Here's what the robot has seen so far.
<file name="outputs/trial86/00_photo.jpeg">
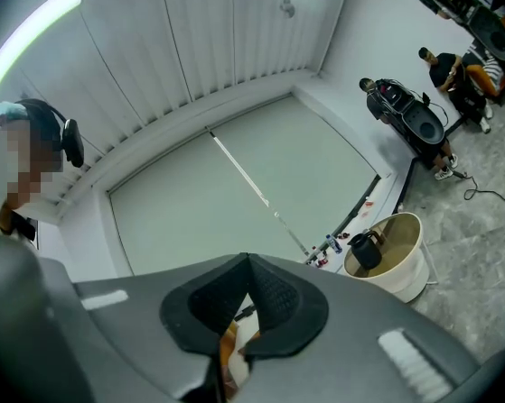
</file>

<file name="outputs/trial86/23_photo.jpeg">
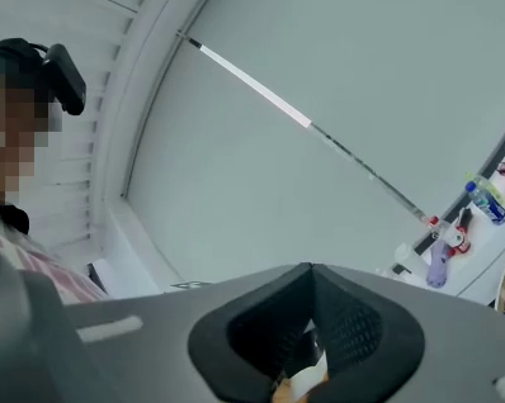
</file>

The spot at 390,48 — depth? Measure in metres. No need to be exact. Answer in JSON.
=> {"value_m": 0.5}
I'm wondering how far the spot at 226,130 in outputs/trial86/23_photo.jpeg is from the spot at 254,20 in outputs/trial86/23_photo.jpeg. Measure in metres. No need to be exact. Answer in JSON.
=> {"value_m": 0.7}
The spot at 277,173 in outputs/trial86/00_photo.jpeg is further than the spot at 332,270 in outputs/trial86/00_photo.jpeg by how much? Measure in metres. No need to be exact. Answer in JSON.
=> {"value_m": 0.5}
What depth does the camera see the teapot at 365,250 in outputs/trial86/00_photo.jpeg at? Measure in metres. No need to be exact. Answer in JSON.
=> {"value_m": 0.6}
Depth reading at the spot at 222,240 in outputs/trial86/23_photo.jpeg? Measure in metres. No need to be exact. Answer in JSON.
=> {"value_m": 1.4}
